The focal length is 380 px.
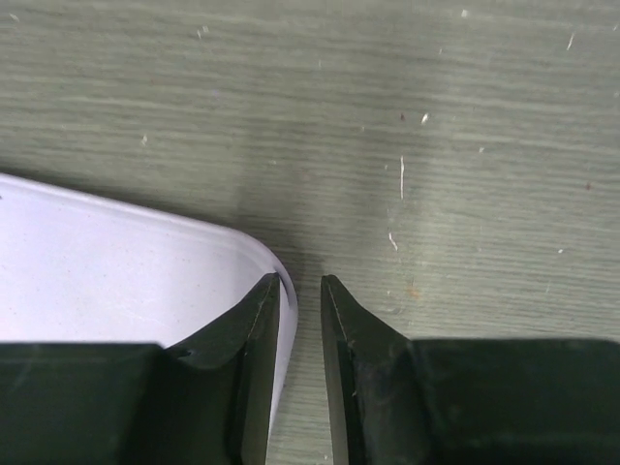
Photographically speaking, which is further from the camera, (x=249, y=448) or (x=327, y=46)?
(x=327, y=46)

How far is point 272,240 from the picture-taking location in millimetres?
160

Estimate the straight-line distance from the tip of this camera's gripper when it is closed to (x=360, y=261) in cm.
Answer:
2.9

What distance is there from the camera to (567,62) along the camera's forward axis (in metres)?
0.15

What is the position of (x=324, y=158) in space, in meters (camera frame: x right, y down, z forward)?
(0.008, -0.032, 0.154)

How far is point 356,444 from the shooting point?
6.9 cm

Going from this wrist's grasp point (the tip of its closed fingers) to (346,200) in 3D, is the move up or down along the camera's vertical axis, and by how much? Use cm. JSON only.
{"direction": "up", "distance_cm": 3.3}

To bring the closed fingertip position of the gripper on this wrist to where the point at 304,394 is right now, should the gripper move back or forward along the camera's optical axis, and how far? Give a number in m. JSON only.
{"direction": "forward", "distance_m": 0.021}

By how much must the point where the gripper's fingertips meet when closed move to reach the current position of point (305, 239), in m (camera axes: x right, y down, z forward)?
(0.003, -0.017, 0.010)

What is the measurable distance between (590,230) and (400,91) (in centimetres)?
9.9

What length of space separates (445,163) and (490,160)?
0.02 meters

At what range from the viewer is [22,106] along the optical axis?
151mm

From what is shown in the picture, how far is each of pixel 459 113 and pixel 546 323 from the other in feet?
0.32

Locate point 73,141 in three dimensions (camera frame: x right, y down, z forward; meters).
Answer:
(-0.094, -0.039, 0.154)

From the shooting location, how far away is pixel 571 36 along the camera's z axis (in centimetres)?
14.6

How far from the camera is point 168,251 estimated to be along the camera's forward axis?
6.28 inches

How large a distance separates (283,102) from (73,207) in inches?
3.83

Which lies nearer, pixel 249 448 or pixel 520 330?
pixel 249 448

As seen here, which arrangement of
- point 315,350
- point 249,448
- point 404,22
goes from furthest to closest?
point 315,350 > point 404,22 > point 249,448

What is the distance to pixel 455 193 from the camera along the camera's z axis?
156mm

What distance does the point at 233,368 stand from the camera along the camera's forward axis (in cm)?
6.3

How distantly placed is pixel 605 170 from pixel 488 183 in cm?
4.8

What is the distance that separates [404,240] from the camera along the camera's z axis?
160mm

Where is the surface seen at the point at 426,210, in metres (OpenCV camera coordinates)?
(0.050, -0.011, 0.157)

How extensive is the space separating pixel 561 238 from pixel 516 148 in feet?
0.14

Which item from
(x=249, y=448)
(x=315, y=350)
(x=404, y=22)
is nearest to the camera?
(x=249, y=448)

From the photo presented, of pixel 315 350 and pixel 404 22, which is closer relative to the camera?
pixel 404 22
